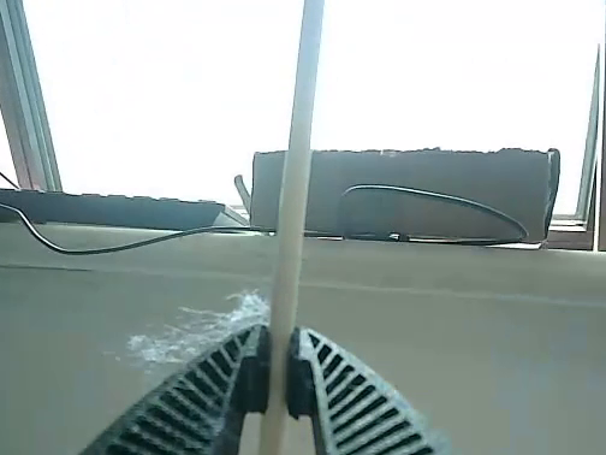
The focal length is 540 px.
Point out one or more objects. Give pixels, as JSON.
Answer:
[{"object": "held chopstick", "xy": [304, 128]}]

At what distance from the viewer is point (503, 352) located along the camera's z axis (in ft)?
1.041

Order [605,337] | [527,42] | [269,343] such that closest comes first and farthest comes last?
[269,343] < [605,337] < [527,42]

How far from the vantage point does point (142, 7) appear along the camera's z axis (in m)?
0.747

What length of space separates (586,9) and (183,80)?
1.672ft

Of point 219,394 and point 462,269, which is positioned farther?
point 462,269

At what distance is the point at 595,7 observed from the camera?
609 mm

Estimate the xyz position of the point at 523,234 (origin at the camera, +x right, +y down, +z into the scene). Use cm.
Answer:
(12.2, 0.4, 29.9)

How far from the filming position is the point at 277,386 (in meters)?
0.125

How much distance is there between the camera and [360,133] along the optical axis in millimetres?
724

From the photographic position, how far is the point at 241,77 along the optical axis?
0.739 metres

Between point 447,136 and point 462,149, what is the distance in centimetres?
40.5

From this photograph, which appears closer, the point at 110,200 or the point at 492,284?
the point at 492,284

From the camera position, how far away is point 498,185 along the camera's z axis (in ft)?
0.989

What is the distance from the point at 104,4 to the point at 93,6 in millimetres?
17

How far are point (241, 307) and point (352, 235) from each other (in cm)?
9.1

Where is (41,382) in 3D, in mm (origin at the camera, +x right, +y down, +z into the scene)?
(-192, 114, 402)

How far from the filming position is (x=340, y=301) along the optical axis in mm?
336
